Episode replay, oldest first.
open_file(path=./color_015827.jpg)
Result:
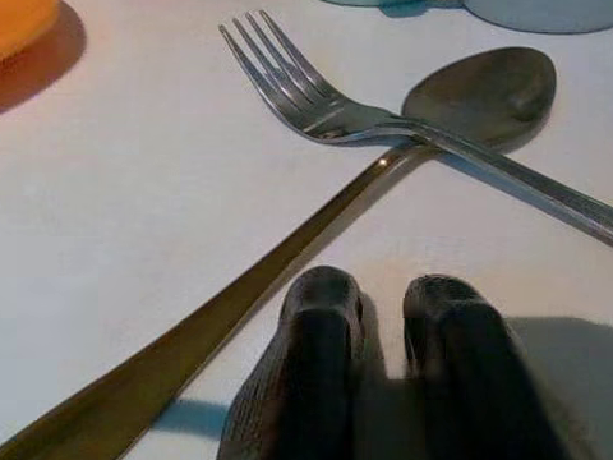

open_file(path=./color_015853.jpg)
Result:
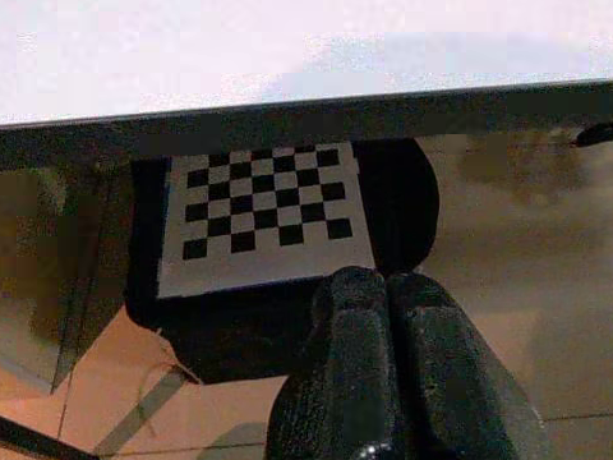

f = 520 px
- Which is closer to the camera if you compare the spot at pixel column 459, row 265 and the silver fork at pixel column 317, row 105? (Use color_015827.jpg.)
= spot at pixel column 459, row 265
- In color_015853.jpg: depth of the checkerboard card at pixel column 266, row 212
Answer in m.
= 0.683
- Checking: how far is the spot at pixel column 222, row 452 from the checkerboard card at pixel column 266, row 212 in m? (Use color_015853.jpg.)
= 0.363
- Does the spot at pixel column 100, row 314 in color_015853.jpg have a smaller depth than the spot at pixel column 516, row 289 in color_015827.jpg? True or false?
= False.
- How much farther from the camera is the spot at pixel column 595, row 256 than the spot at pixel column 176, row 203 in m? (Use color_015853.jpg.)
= 0.137
